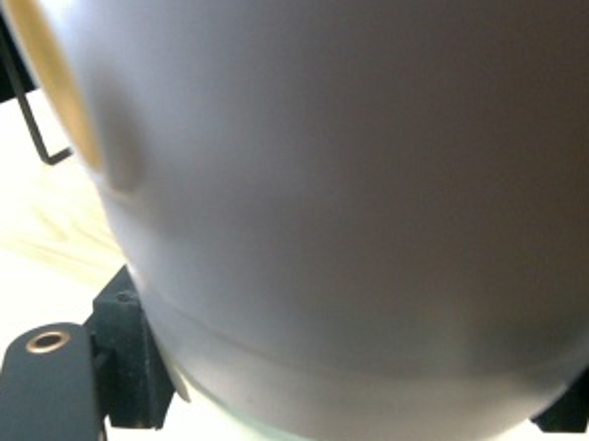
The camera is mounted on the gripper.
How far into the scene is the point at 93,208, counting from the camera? ~395 millimeters.
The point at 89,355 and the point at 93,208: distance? ~363 millimeters.
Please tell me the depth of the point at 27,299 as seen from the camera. ~310 millimeters.
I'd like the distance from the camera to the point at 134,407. ~76 millimeters.
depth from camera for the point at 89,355 ~67 millimeters.
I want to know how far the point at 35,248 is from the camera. ~352 millimeters.
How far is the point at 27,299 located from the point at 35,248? ~56 millimeters.
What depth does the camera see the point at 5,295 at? ~312 millimeters.
